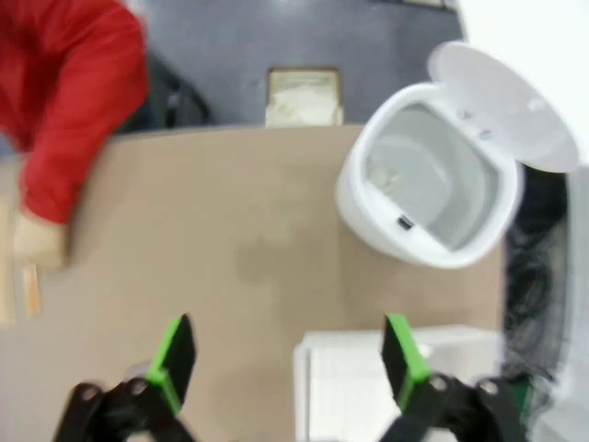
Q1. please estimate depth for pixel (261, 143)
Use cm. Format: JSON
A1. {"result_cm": 37}

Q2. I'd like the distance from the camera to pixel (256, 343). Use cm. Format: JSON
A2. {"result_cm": 36}

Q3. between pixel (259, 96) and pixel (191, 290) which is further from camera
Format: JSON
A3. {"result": "pixel (259, 96)"}

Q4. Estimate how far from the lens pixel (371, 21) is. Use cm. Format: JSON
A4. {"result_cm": 126}

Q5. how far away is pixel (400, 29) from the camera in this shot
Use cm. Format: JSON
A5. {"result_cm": 125}

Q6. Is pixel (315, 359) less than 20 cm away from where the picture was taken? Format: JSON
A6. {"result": false}

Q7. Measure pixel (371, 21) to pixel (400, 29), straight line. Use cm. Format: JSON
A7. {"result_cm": 14}

